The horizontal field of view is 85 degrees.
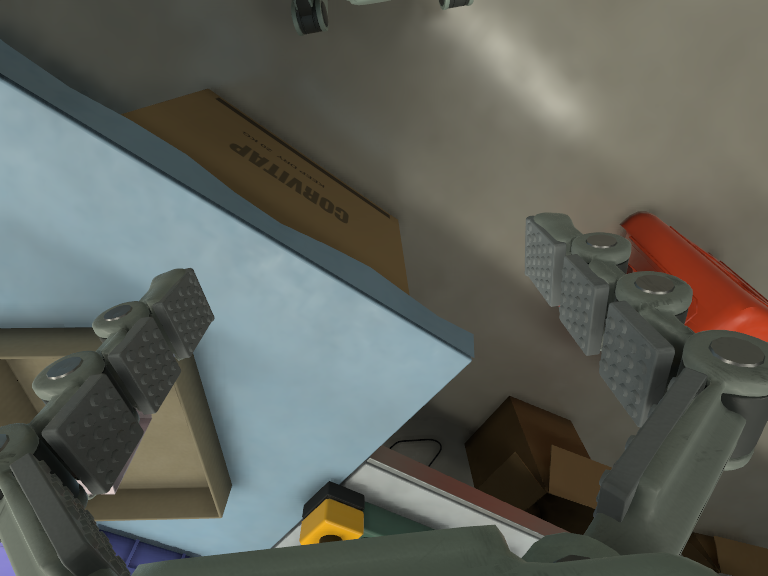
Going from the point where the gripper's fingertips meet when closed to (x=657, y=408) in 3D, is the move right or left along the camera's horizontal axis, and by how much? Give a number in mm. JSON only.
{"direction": "right", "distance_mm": 53}

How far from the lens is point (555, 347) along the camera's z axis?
1565mm

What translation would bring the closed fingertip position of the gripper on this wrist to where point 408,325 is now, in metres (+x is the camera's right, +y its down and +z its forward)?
(0.042, 0.058, 0.419)

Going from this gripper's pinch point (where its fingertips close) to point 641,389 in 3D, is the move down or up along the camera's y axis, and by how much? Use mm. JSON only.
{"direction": "down", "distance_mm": 28}

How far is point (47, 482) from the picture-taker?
0.244 feet

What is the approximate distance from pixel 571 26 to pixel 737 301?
0.769m

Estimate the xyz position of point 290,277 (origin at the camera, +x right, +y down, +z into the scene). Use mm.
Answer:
(-118, -13, 525)

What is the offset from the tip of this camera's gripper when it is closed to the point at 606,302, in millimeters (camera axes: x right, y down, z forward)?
(63, 10, -48)

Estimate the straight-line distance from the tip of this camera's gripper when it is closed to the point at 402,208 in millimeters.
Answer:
1144

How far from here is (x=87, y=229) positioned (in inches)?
19.09

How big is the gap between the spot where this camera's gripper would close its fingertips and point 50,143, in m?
0.468

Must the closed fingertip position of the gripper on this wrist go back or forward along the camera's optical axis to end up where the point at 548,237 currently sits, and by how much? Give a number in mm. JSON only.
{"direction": "back", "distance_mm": 25}

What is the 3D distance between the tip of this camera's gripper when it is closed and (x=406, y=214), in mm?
1152

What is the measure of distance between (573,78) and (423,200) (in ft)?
1.653

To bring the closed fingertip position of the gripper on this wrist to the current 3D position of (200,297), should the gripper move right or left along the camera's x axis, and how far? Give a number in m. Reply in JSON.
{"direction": "left", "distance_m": 0.057}

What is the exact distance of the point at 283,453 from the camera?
2.288 ft

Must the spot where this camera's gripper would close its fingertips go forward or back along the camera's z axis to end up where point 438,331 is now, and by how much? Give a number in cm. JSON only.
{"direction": "forward", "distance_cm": 44.3}

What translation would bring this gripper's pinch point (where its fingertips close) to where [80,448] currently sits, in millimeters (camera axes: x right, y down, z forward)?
(-58, 42, -59)

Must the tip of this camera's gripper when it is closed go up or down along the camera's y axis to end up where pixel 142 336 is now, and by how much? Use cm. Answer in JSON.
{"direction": "down", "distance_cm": 2.0}

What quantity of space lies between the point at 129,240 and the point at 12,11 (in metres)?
0.974
